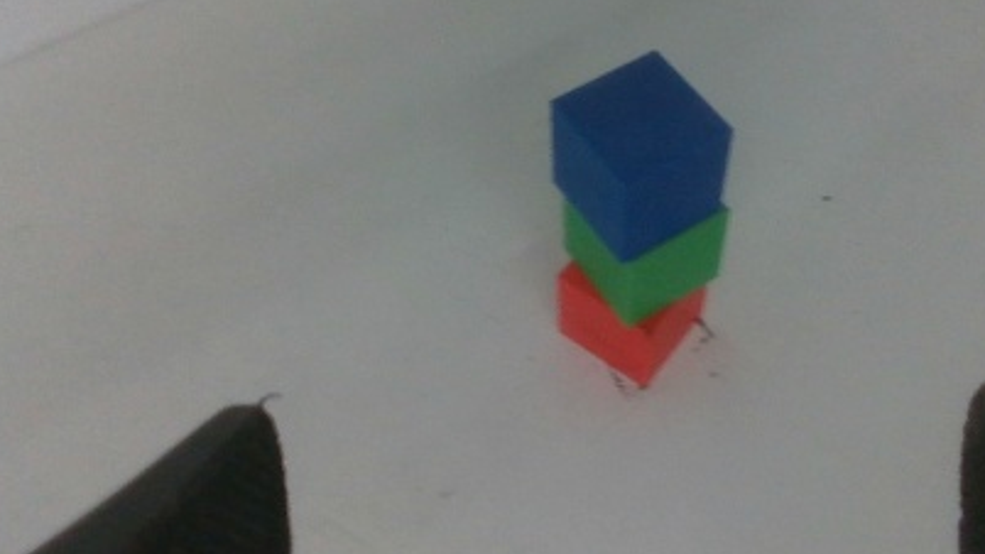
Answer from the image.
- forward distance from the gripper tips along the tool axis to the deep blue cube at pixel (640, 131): 29.4 cm
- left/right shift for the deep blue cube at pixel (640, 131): 1.6 cm to the right
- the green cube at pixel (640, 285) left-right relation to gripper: Right
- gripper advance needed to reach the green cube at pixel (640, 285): 31.4 cm
